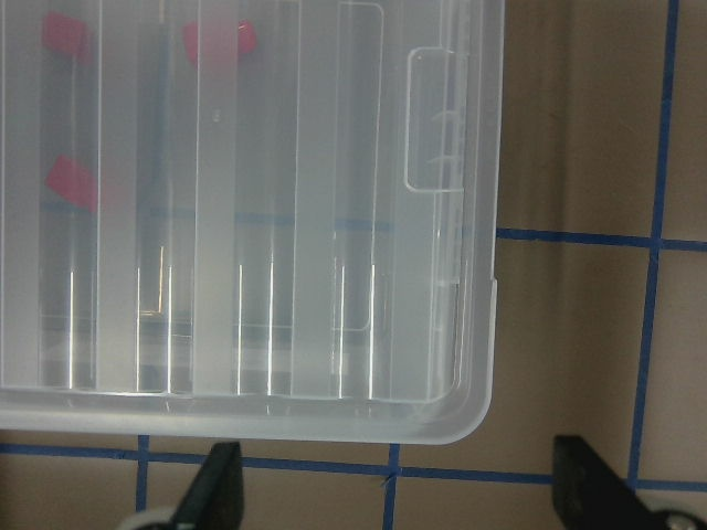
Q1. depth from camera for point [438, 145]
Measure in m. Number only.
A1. 0.326

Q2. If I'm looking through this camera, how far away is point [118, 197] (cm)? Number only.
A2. 37.3

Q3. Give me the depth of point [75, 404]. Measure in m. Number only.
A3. 0.339

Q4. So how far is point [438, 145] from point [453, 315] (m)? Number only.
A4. 0.109

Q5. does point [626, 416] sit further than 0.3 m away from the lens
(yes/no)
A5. Yes

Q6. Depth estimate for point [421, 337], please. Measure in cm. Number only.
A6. 34.3

